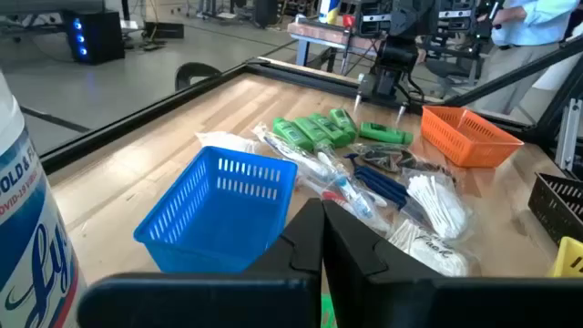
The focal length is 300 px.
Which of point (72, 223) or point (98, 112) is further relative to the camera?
point (98, 112)

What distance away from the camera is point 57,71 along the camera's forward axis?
3025 millimetres

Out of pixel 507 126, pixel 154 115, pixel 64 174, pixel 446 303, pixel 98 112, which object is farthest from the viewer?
pixel 98 112

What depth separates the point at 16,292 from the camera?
0.348 feet

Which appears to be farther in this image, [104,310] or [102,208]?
[102,208]

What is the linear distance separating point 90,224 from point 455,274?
1.215ft

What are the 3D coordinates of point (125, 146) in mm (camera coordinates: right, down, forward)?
(-247, -30, 430)

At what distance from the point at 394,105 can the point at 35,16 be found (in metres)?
4.205

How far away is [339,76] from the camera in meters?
0.878

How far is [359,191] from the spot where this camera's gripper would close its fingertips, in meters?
0.274

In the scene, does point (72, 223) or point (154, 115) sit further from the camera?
point (154, 115)

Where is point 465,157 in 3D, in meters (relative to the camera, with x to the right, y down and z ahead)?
(0.298, -0.017, 0.508)

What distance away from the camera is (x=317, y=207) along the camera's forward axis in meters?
0.094

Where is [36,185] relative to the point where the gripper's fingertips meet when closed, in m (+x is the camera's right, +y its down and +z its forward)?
(-0.108, -0.012, 0.001)

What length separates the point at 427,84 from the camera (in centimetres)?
354.7

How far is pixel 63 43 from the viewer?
3.621 m

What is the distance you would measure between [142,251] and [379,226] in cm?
25.9

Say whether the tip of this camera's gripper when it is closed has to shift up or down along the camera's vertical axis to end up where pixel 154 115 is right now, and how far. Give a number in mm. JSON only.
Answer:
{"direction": "up", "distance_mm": 109}

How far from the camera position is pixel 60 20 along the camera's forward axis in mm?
3390

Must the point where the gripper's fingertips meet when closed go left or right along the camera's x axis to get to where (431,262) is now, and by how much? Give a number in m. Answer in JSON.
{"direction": "right", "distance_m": 0.127}

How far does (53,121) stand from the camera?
2194 millimetres

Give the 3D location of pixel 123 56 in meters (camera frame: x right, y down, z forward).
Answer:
(-2.124, -1.373, 3.649)

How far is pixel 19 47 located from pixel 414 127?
15.092ft

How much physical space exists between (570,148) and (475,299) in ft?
2.581

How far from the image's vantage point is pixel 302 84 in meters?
0.789

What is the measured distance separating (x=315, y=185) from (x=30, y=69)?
3.833m

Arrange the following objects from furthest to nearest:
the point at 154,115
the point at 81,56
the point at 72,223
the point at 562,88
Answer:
the point at 81,56 > the point at 562,88 > the point at 154,115 > the point at 72,223
